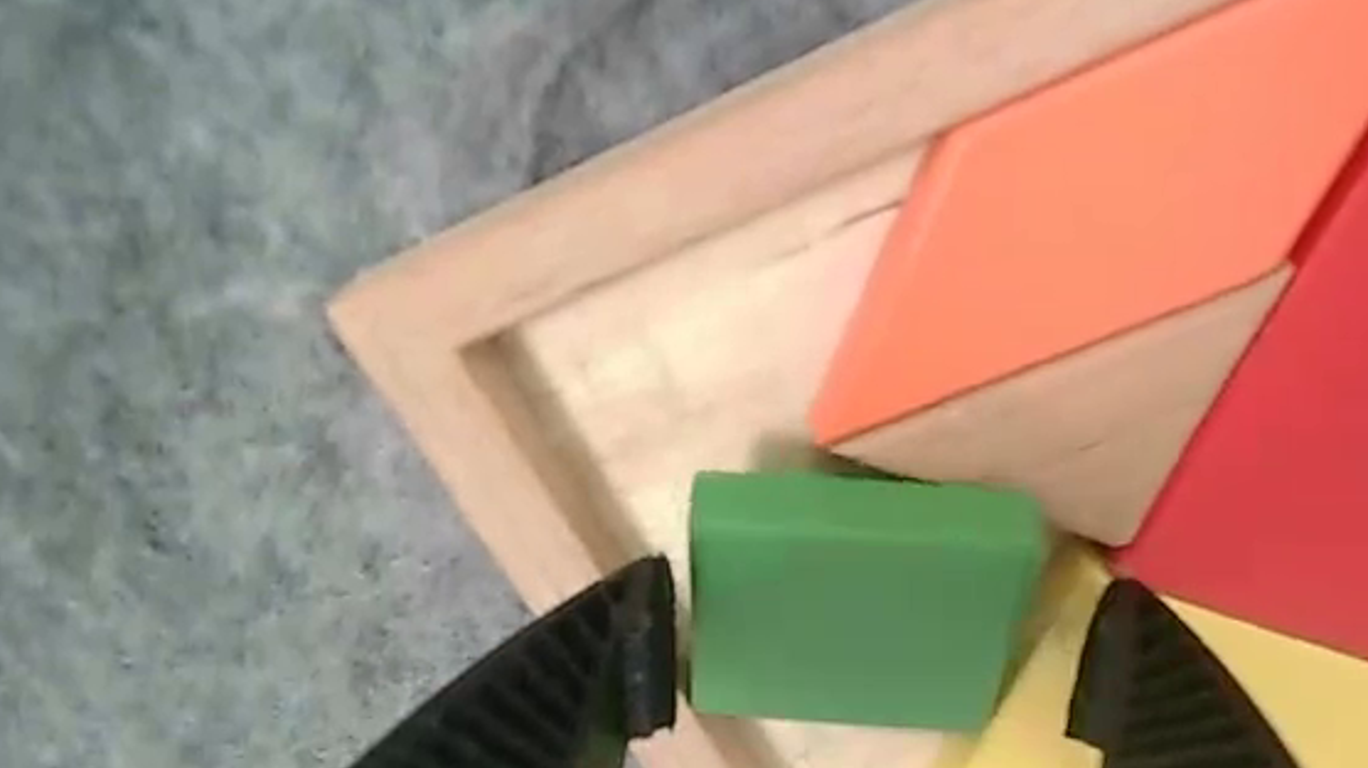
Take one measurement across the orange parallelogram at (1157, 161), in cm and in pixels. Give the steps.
Physical span ≈ 2.5 cm
Edge pixels: (1112, 60), (1217, 296)
Apparent span = √((1217 - 1112)² + (296 - 60)²) = 258 px
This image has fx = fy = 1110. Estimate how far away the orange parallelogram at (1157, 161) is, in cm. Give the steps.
Depth = focal length × physical span / apparent span = 1110 × 2.5 / 258 = 10.8 cm
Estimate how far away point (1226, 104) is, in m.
0.10
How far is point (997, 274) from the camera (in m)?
0.11
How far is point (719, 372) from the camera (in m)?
0.12
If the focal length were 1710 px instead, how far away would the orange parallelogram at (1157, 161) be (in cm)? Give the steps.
Depth = focal length × physical span / apparent span = 1710 × 2.5 / 258 = 16.6 cm
